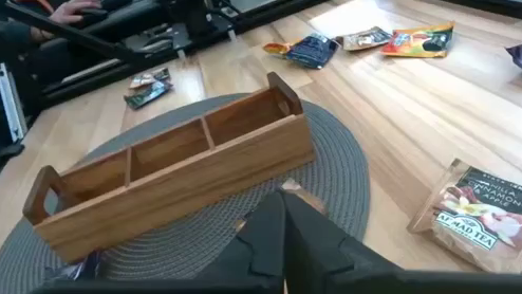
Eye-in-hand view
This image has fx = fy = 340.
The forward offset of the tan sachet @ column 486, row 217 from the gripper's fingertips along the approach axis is 8.8 centimeters.
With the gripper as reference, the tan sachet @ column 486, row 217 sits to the right.
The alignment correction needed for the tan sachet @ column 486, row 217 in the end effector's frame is 13.7 centimeters to the right and 5.8 centimeters down.
